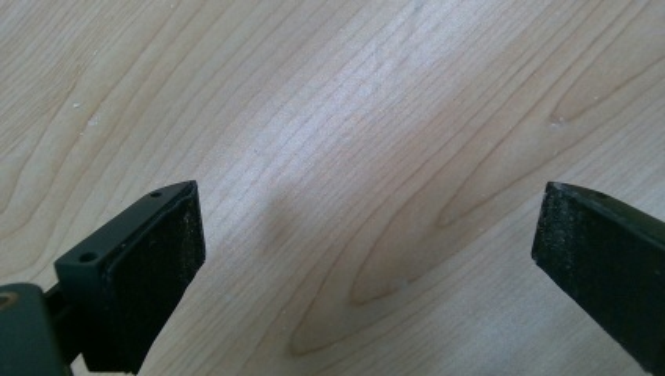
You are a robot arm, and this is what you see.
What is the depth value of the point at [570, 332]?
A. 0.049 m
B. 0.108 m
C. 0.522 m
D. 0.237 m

B

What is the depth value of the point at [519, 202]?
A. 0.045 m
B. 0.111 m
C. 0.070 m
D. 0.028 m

B

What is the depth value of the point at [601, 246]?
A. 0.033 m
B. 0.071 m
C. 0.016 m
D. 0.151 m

B

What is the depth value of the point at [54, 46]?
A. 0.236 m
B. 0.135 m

B

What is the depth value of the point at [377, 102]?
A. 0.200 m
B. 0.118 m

B

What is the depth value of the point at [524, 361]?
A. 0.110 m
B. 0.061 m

A

